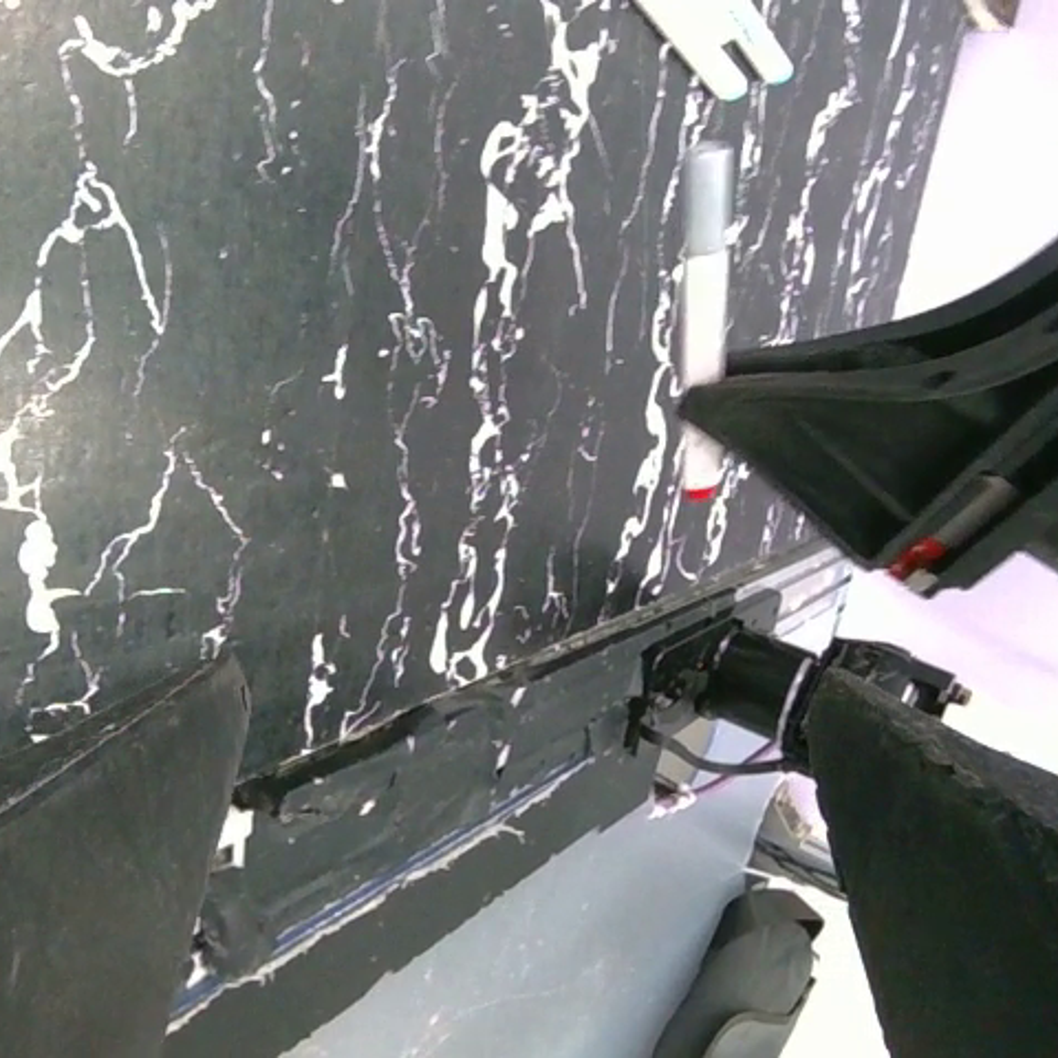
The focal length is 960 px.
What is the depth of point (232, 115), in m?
0.234
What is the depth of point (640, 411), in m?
0.454
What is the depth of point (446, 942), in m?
0.452
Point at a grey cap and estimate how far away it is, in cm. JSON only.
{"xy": [708, 177], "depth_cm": 26.7}
